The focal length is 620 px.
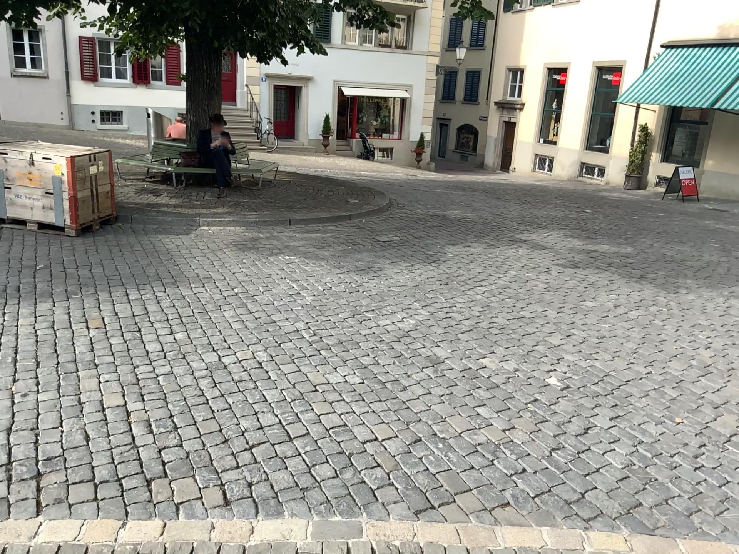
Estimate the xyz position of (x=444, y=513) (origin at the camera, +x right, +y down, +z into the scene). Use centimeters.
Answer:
(41, 120, 313)

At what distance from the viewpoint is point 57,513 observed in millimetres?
2902

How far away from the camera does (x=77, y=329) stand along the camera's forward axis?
4.90m

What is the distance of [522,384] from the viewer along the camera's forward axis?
4527 millimetres

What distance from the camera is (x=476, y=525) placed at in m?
3.06

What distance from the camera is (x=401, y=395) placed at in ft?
14.0

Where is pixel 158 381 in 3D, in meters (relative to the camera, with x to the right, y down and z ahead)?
(-1.40, 0.71, 4.21)

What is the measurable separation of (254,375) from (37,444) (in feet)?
4.72

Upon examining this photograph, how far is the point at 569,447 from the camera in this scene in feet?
12.4

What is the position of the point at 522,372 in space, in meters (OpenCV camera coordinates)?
(1.22, 0.73, 4.70)

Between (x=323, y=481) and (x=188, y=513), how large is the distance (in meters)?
0.71

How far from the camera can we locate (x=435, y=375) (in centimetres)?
458

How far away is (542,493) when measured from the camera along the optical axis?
3.35 meters

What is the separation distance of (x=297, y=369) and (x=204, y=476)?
1.35 metres

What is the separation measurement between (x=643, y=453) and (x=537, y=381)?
97cm

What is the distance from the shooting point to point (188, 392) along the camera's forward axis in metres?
4.09

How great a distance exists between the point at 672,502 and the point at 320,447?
197 centimetres
